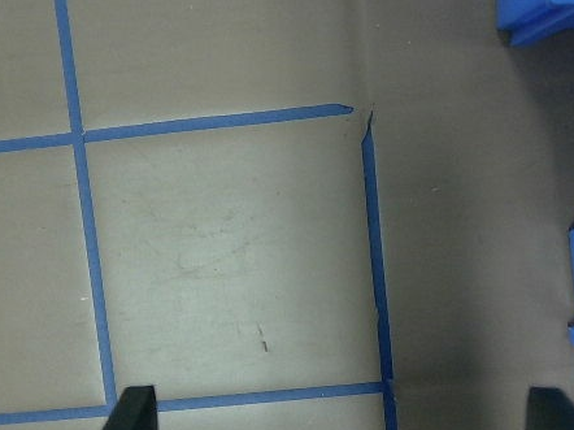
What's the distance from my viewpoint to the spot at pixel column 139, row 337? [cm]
The spot at pixel column 139, row 337 lies at roughly 51.9 centimetres from the camera.
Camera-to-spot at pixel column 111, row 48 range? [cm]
The depth of the spot at pixel column 111, row 48 is 49.6 centimetres.
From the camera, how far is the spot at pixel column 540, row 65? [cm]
The distance between the camera and the spot at pixel column 540, row 65 comes out to 48.7 centimetres.
